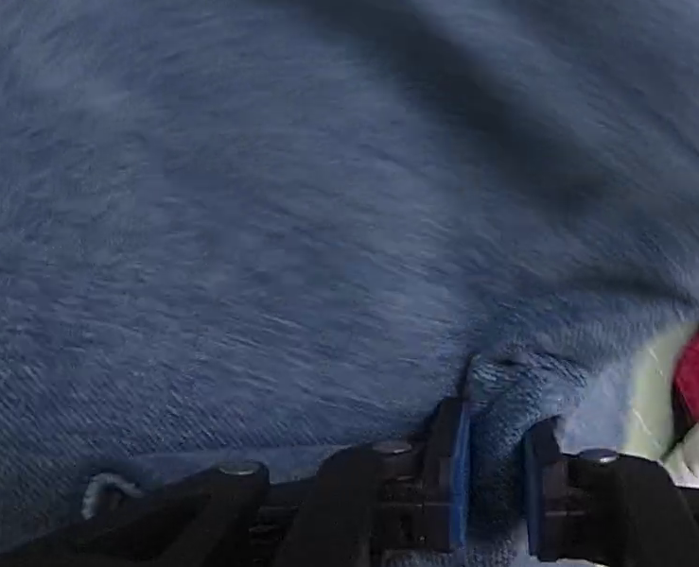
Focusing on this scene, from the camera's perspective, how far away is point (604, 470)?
96mm

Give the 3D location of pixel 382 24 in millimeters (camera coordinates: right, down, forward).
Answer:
(5, -50, 130)

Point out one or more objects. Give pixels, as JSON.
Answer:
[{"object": "jeans", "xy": [233, 60]}]

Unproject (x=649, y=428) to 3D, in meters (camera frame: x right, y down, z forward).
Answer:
(0.225, 0.114, 0.496)

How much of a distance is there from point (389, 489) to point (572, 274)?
0.067 meters

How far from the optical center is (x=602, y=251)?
140 mm

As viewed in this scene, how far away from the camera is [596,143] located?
0.440 feet

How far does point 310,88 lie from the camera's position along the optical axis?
0.434ft

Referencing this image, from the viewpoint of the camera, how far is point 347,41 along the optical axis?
0.131m

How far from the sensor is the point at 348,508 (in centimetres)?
8.6

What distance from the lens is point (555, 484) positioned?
10.2 centimetres

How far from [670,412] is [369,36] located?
1.651 feet

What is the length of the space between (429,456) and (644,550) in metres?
0.043

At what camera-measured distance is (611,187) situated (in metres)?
0.137

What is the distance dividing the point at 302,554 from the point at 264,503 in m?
0.020
